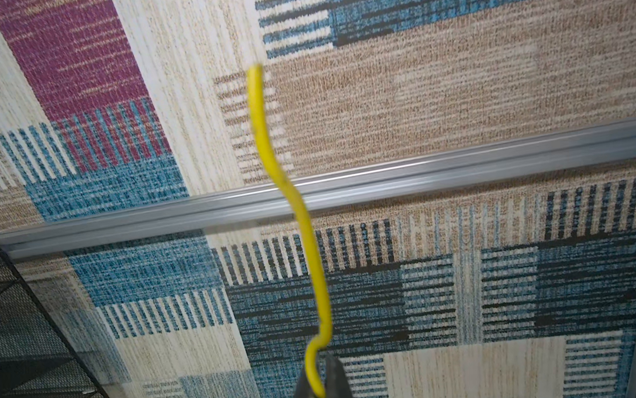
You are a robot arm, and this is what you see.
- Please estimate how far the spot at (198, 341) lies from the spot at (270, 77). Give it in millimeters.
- About 386 millimeters, straight-line.
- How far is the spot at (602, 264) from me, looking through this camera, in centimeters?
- 37.0 centimeters, roughly.
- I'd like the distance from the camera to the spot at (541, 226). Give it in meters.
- Somewhere near 0.364 meters.
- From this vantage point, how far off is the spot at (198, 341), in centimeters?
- About 46.6 centimeters from the camera.
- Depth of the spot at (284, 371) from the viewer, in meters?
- That's 0.469 meters.
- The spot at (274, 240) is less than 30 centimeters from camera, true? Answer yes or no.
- no
